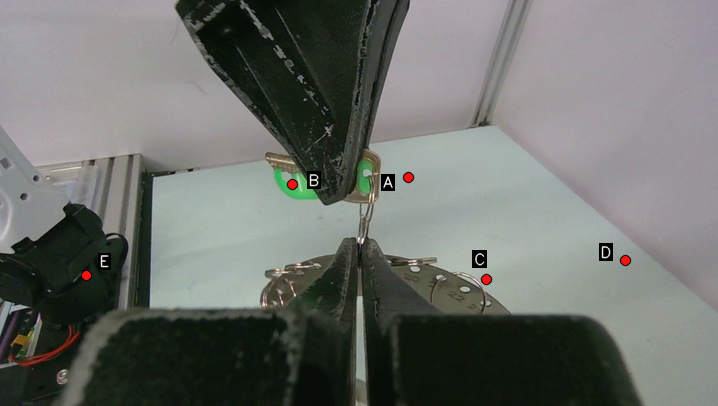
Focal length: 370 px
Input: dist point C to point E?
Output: 48.1 centimetres
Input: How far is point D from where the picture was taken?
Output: 55.2 centimetres
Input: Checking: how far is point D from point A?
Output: 36.2 centimetres
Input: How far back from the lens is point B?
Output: 15.8 centimetres
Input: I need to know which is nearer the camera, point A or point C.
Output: point C
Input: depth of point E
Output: 38.1 centimetres
